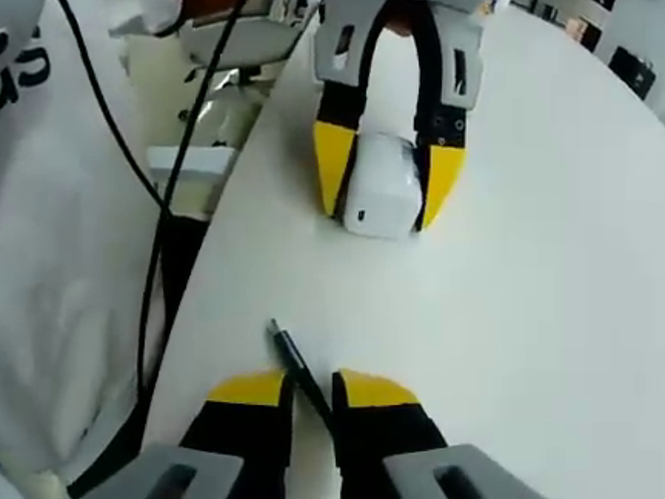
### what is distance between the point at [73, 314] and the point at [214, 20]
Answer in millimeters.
1252

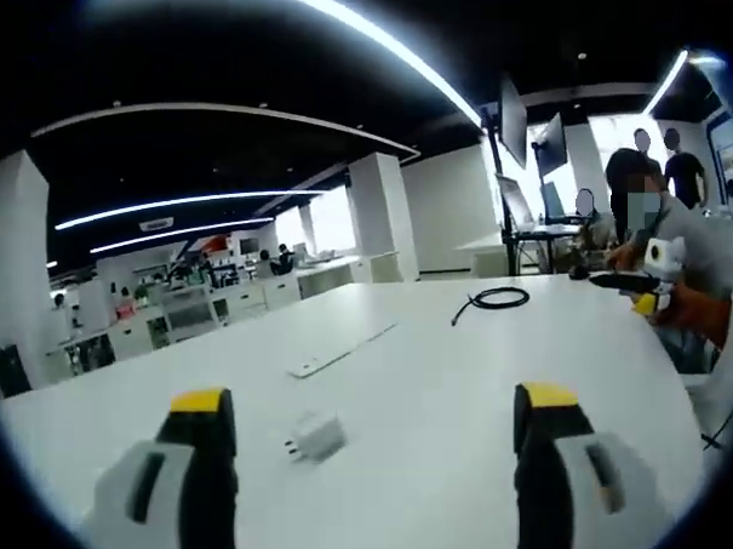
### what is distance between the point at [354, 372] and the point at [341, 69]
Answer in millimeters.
2970

